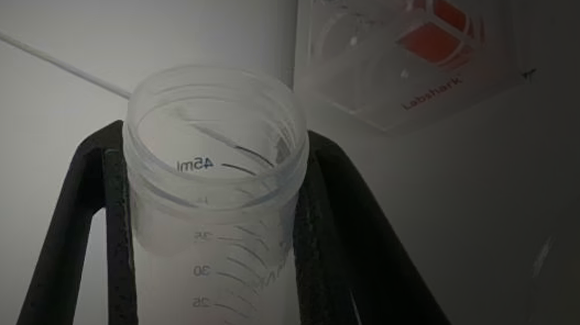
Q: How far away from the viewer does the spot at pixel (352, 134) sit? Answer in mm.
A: That's 482 millimetres.
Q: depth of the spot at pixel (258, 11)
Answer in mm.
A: It's roughly 562 millimetres from the lens.
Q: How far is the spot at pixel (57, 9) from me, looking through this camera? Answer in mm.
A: 428 millimetres, roughly.
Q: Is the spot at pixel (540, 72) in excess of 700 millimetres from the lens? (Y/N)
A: N
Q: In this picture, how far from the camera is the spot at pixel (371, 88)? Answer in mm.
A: 399 millimetres from the camera.
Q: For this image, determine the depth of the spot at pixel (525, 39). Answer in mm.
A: I'd say 407 millimetres.
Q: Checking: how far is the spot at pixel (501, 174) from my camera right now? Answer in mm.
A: I'd estimate 386 millimetres.
